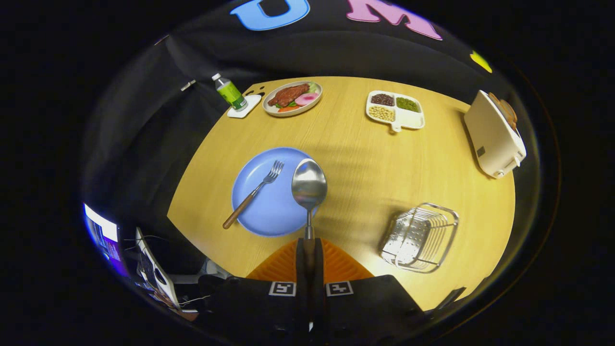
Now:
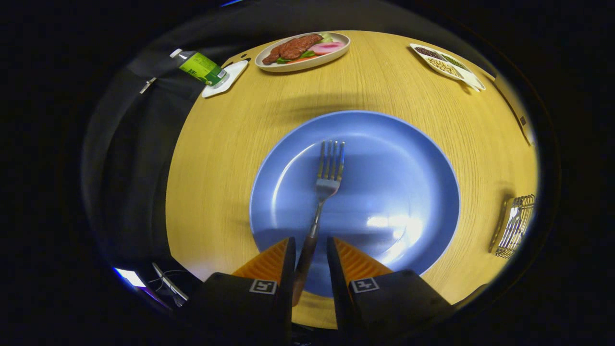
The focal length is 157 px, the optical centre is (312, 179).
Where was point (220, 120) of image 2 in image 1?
[233, 138]
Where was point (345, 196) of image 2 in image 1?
[273, 186]
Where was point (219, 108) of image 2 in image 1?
[235, 129]
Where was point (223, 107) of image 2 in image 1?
[237, 130]
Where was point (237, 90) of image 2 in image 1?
[249, 119]
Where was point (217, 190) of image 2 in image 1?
[220, 176]
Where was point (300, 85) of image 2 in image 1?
[279, 128]
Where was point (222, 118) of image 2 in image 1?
[235, 137]
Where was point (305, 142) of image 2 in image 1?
[265, 160]
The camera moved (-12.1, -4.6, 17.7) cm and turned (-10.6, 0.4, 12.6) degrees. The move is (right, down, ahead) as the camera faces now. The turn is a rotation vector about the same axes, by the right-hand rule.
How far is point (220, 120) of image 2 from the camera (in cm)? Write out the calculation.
Match in image 1: (233, 138)
Lens distortion: too large to triangulate
Depth by eye ≈ 25.3 cm
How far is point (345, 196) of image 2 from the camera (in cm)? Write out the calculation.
Match in image 1: (273, 186)
Lens distortion: small
Without the rotation = (273, 186) rotated by (10.6, -0.4, -12.6) degrees = (271, 166)
Shift in x = 271 − 345 = -74 px
Pixels from centre = 271 − 312 = -41 px
Depth = (focal length × move right − pixels from centre × move ahead) ÷ shift = (157 × (-12.1) − (-41) × 17.7) ÷ (-74) = (-1899.7 − (-725.7)) ÷ (-74) = -1174 ÷ (-74) = 15.9 cm
